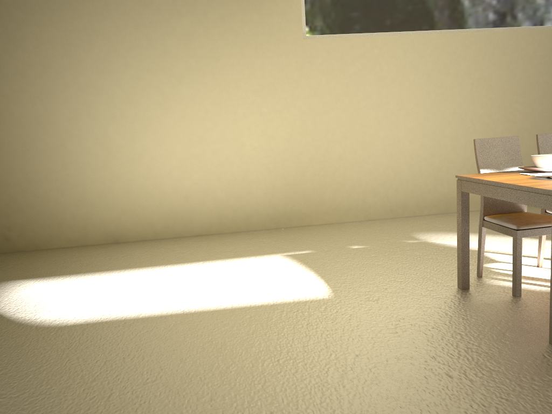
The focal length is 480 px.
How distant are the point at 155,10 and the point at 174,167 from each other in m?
1.75

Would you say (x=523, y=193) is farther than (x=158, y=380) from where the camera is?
Yes

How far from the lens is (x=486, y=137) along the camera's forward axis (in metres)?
6.01

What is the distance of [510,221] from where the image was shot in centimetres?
316

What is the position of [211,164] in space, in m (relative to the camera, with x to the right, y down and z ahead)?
(-0.76, -0.50, 5.61)

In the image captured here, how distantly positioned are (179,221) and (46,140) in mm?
1723

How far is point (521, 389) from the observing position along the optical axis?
2.05 metres

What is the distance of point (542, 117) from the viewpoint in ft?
19.9

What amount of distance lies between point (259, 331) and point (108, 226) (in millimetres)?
3333

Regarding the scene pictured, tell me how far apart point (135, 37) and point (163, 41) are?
305mm

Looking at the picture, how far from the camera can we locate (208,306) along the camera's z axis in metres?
3.30

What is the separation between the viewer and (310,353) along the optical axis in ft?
8.21

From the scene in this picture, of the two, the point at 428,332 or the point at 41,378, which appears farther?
the point at 428,332

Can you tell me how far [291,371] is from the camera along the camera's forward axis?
233 centimetres

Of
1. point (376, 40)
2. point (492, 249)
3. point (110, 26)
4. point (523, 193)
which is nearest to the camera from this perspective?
point (523, 193)

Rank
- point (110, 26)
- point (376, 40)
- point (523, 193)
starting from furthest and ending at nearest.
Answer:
point (376, 40) → point (110, 26) → point (523, 193)

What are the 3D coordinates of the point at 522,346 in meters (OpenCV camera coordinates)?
(1.25, 0.71, 2.43)

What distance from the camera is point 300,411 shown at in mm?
1991

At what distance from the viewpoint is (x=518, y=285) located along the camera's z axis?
3096 millimetres

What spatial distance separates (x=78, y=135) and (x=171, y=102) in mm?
1094

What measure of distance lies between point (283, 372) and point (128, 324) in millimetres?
1239

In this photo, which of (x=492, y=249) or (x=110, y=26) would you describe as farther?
(x=110, y=26)

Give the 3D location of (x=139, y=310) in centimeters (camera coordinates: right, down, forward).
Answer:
(-94, 72, 331)
